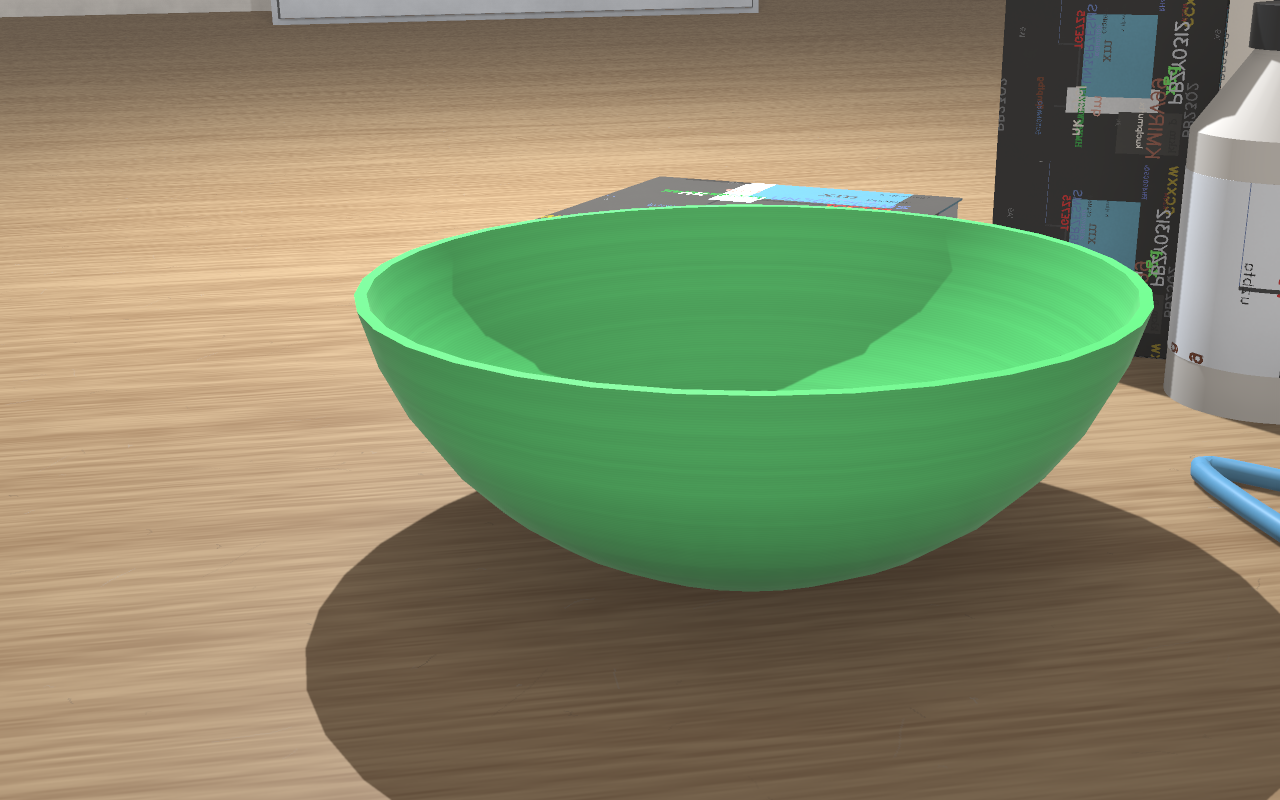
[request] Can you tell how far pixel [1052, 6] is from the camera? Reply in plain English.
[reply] Pixel [1052, 6] is at a depth of 0.495 metres.
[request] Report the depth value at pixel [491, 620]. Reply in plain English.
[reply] The camera is separated from pixel [491, 620] by 0.331 metres.
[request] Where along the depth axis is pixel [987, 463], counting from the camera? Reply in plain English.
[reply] Measured from the camera, pixel [987, 463] is 0.297 metres away.
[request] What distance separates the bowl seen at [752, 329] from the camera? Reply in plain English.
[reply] The bowl seen at [752, 329] is at a depth of 0.447 metres.
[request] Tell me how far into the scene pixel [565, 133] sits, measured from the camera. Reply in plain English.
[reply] From the look of it, pixel [565, 133] is 1.092 metres from the camera.
